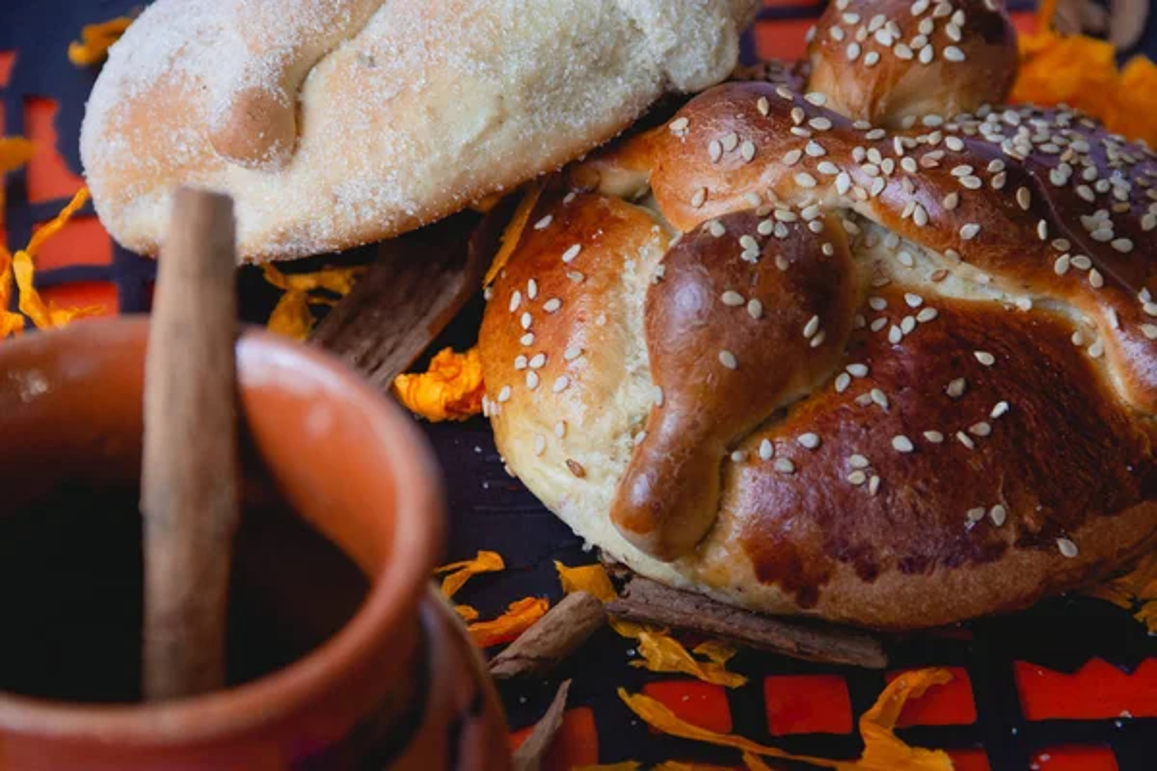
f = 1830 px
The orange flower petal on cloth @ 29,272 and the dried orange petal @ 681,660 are 19.2 centimeters apart.
